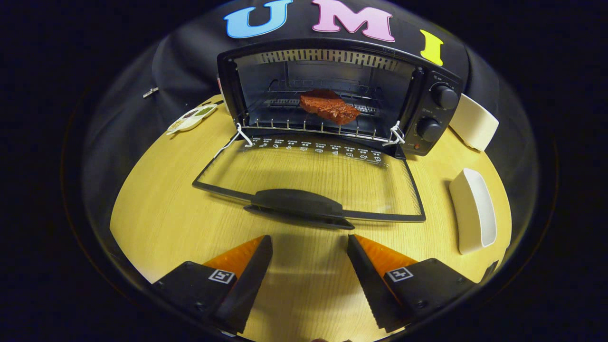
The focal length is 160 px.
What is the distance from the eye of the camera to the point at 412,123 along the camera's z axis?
0.166m

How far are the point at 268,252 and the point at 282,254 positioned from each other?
0.063ft

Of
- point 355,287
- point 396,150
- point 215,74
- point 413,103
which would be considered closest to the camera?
point 355,287

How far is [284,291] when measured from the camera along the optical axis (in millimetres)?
108

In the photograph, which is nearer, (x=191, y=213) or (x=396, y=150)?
(x=191, y=213)

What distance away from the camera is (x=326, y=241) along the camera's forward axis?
148mm

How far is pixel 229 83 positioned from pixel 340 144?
0.689 feet

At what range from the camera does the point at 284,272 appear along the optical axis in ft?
0.404

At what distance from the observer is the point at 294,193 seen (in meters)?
0.148

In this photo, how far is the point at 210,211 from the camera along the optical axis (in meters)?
0.166

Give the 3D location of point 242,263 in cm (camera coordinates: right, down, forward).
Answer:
(-4.6, 7.0, 8.7)

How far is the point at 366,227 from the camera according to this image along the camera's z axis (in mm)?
157

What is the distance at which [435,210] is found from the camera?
0.542 feet

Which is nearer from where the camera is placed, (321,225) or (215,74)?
(321,225)

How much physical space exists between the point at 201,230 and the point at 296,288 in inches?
5.21

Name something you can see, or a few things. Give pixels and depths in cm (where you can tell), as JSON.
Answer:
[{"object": "black cloth wall", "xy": [185, 61]}, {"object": "white oblong dish", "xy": [472, 211]}, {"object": "pale wooden table", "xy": [156, 213]}, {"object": "small divided dish", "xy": [191, 118], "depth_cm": 34.1}]

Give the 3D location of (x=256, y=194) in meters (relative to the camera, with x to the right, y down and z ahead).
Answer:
(-0.052, 0.021, 0.151)

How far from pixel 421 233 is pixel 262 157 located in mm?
255
